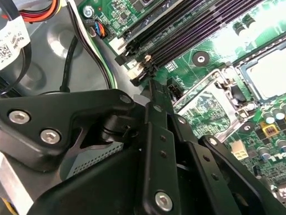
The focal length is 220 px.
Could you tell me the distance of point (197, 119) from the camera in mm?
191

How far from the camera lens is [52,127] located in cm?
7.6

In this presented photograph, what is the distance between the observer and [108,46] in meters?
0.164

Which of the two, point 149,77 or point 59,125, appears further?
point 149,77

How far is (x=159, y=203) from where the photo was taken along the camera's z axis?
62 millimetres

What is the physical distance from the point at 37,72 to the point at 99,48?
0.069 m

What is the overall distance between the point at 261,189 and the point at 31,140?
0.094 metres

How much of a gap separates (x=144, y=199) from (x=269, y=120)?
0.493 ft

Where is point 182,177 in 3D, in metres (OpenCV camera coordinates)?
(0.016, 0.028, 0.088)

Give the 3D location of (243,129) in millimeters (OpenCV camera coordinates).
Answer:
(87, 19, 192)

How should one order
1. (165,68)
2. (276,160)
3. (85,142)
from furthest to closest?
(276,160) > (165,68) > (85,142)

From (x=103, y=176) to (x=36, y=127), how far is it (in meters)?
0.028

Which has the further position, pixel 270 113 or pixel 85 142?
pixel 270 113

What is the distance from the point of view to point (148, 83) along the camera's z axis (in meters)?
0.154

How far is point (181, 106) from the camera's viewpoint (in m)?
0.185

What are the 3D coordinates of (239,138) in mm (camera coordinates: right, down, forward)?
(87, 28, 197)

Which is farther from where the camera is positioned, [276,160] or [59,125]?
[276,160]

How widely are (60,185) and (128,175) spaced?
0.075ft

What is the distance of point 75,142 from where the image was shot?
98mm

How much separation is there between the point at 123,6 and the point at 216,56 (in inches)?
2.90

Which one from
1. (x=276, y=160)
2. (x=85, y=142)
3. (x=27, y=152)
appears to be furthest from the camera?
(x=276, y=160)

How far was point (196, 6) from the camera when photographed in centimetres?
13.7

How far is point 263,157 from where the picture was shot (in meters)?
0.195
